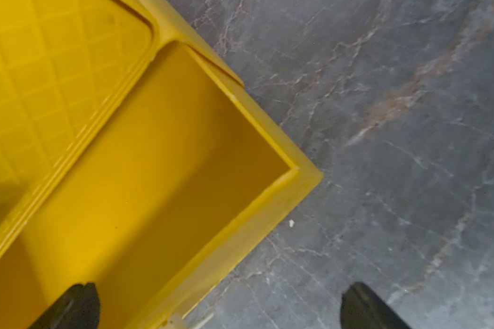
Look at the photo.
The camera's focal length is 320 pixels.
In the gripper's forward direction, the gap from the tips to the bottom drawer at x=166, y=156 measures 4 in.
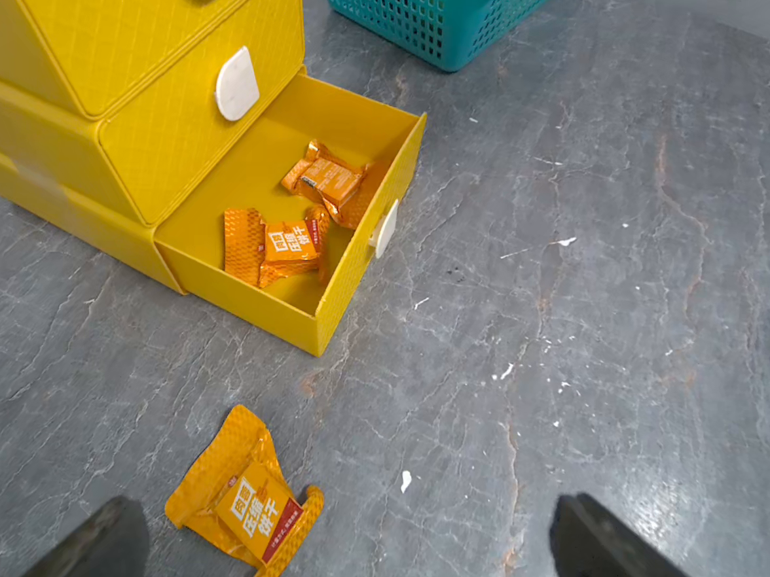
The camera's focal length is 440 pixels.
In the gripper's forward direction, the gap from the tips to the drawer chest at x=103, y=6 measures 6 in.
